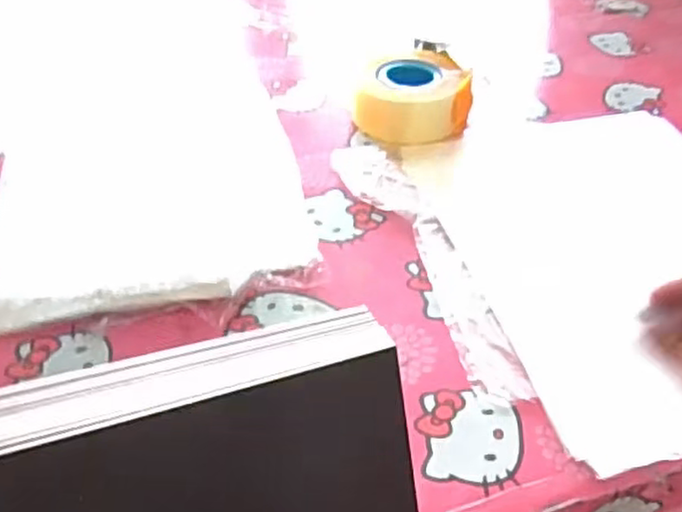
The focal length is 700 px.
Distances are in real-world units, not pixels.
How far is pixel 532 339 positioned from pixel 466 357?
0.182 ft

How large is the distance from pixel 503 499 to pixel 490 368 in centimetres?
10.8

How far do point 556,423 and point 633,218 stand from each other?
0.780ft

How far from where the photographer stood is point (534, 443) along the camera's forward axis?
0.47m

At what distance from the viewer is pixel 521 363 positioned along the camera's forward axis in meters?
0.52

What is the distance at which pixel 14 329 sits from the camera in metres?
0.54

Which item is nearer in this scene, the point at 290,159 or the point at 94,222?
the point at 94,222

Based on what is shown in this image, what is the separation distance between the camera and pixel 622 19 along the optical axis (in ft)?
3.35

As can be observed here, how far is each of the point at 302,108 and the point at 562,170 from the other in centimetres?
30.6

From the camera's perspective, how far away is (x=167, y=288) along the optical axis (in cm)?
55.8

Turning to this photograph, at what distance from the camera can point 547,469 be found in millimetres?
452

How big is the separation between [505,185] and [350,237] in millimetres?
173

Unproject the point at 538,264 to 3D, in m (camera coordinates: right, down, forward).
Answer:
(0.170, 0.008, 0.589)

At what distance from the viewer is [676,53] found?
0.92m

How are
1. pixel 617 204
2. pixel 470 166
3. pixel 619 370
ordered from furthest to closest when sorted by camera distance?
pixel 470 166, pixel 617 204, pixel 619 370

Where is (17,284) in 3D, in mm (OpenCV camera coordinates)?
(-258, 24, 573)

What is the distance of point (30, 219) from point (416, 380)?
380mm

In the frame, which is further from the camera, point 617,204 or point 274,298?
point 617,204

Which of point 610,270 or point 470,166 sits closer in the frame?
point 610,270

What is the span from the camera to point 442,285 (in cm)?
58.7

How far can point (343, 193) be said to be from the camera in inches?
27.36

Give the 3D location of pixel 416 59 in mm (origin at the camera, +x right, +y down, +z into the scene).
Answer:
(86, -218, 793)

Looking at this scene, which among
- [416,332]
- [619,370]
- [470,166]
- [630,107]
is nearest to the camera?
[619,370]
